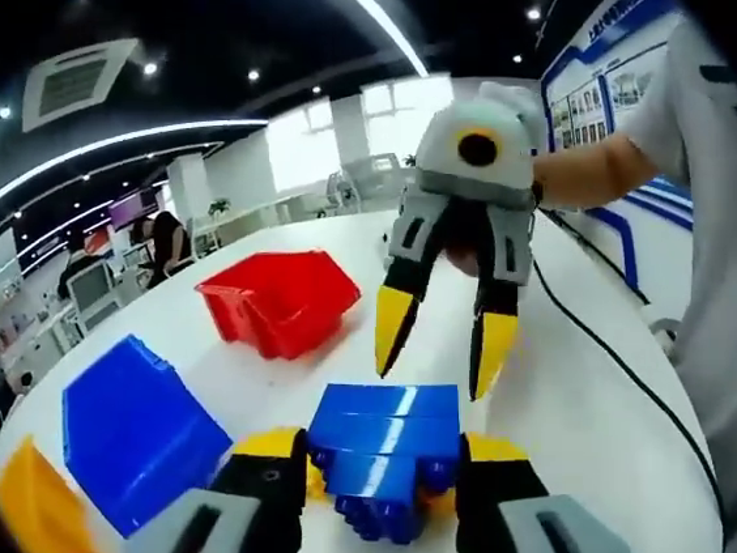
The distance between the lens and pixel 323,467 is 0.092 m.
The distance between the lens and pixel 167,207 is 4.703 m.
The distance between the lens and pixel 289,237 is 0.887 m.
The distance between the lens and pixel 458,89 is 3.740 m.
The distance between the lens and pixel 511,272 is 0.143 m.
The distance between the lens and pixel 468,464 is 0.074 m.
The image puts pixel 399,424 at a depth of 0.101 m.
